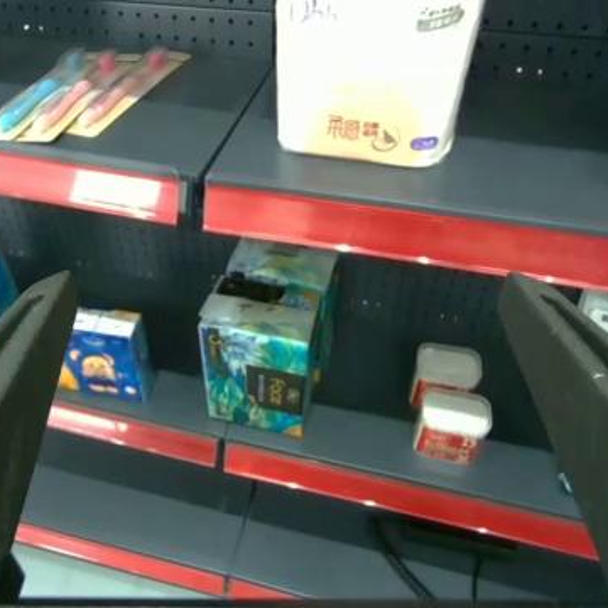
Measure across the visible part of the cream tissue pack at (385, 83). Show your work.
Real span ≈ 15.3 cm
Edges: (277, 83), (463, 83)
Apparent span = 463 - 277 = 186 px
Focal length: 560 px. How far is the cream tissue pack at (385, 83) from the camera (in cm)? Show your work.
Distance = focal length × real span / apparent span = 560 × 15.3 / 186 = 46.1 cm
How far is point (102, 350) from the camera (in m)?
0.708
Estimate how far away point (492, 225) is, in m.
0.436
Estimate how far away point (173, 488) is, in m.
1.048
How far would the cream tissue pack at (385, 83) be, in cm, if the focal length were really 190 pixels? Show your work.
Distance = focal length × real span / apparent span = 190 × 15.3 / 186 = 15.6 cm
